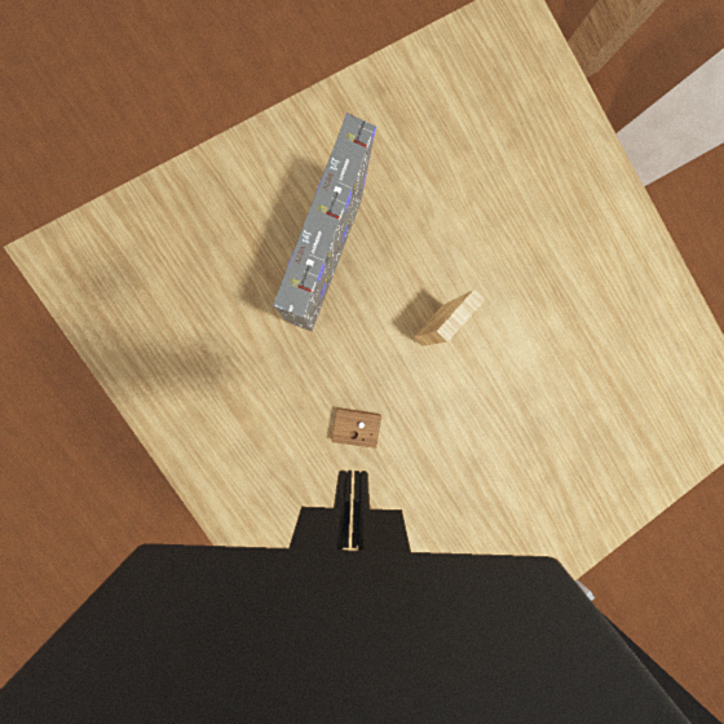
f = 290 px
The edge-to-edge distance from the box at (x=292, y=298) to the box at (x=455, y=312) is 6.3 inches.
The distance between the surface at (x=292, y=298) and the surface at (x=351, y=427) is 9.0 inches.
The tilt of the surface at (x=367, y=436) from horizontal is 1°.
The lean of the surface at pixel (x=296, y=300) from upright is 90°.
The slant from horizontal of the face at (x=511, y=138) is 0°.
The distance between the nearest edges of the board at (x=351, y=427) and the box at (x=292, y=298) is 5.0 inches.
